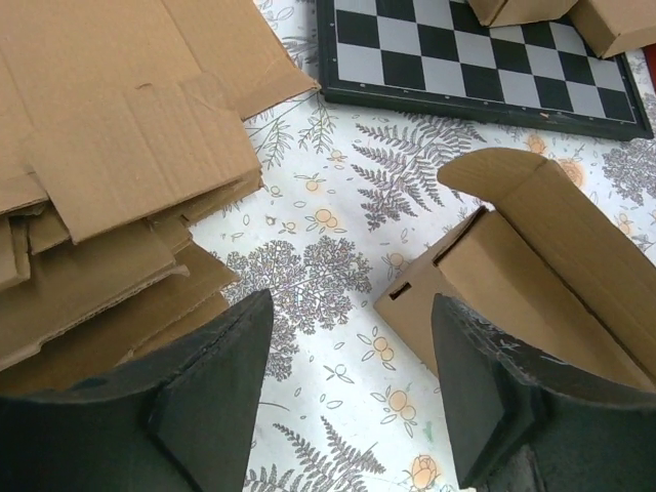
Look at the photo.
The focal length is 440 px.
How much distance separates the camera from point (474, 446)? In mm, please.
94 mm
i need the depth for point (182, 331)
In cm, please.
23.1 cm
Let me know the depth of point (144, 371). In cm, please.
8.3 cm
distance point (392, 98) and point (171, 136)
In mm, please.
189 mm
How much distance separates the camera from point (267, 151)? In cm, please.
31.9 cm
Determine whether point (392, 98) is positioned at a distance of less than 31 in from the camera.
Yes
